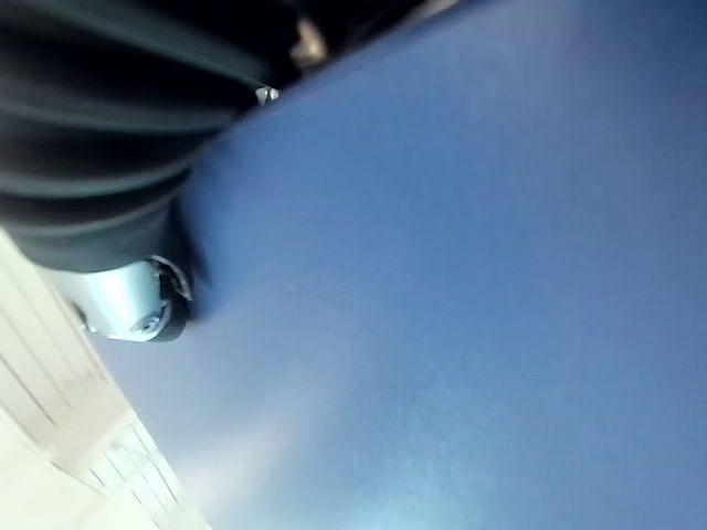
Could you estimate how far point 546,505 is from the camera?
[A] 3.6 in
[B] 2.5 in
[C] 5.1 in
[C] 5.1 in
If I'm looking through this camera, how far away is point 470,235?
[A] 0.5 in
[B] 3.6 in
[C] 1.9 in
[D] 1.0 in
[B] 3.6 in
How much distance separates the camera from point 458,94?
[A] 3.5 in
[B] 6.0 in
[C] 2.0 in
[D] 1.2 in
[A] 3.5 in
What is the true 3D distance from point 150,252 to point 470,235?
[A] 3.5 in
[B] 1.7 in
[A] 3.5 in
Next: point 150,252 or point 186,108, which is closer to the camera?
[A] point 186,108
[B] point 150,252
[A] point 186,108
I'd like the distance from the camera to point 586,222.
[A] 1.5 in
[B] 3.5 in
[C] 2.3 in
[B] 3.5 in
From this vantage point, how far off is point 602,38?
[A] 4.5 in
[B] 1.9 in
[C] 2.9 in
[C] 2.9 in
